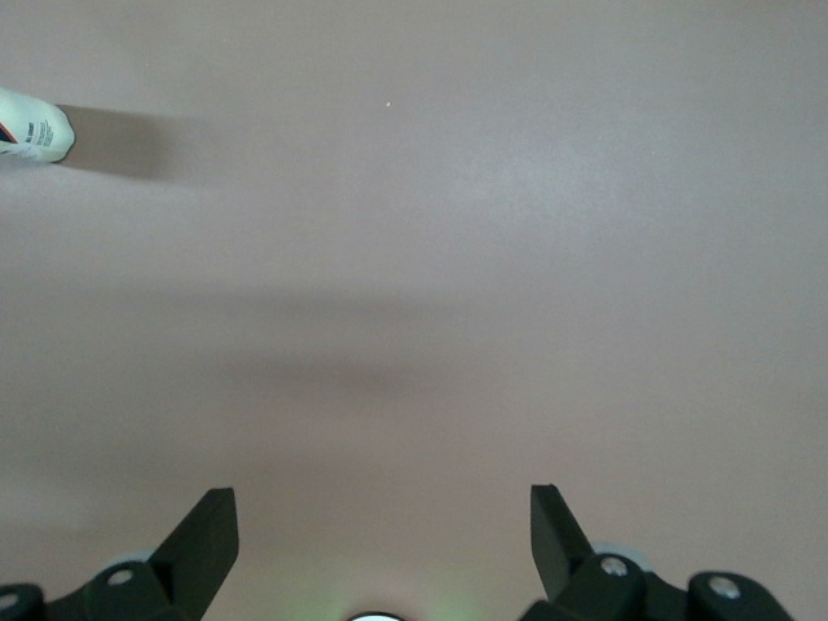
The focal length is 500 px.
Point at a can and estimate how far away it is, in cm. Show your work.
Position in the image: (34, 128)
Endpoints: (29, 159), (40, 100)
Apparent span = sqrt((40 - 29)^2 + (159 - 100)^2) = 60 px
True span ≈ 6.7 cm
Distance from the camera = focal length * true span / apparent span = 500 * 6.7 / 60 = 55.8 cm
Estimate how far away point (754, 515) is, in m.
0.64
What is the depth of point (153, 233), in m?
0.63
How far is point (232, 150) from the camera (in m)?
0.61
